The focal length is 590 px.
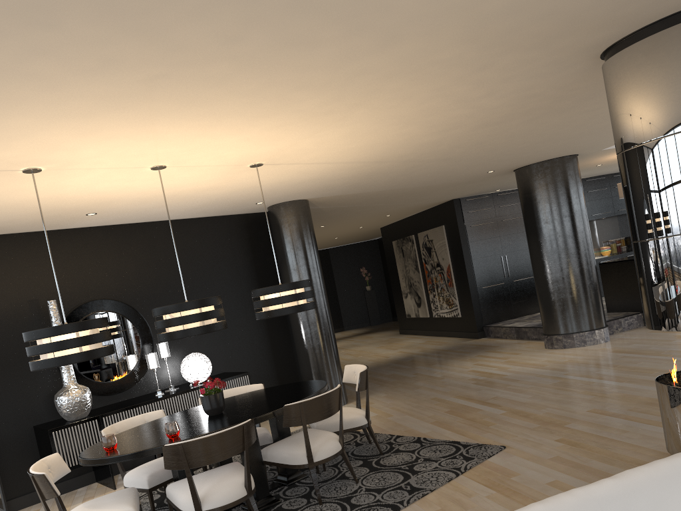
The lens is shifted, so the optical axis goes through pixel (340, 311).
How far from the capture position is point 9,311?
5.92 meters

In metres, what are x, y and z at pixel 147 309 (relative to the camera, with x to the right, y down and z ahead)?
(-2.25, -0.03, 6.84)

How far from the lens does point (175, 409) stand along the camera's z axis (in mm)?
6321

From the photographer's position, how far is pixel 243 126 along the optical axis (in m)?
3.89

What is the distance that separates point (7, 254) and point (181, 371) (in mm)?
2131

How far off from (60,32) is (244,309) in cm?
554

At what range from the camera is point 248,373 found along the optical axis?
6936 millimetres

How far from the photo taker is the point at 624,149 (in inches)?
149

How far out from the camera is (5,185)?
420 cm

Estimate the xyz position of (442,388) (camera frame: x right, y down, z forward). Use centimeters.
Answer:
(131, 99, 755)

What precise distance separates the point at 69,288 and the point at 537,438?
16.2 ft

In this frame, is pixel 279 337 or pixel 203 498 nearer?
pixel 203 498

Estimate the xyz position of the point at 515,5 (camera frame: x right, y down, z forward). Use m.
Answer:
(0.84, -1.46, 2.81)

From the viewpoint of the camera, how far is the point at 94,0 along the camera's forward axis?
2.06 metres

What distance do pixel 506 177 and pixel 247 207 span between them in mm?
4536

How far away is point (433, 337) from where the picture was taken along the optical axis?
13.0 meters

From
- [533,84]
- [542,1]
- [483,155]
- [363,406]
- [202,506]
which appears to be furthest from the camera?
[363,406]

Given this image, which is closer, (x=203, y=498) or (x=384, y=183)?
(x=203, y=498)

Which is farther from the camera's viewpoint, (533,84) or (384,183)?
(384,183)

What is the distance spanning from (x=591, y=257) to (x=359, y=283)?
11065 mm

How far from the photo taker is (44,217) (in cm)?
553

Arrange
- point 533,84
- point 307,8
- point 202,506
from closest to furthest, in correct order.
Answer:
1. point 307,8
2. point 202,506
3. point 533,84

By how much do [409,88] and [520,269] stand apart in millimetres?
8474
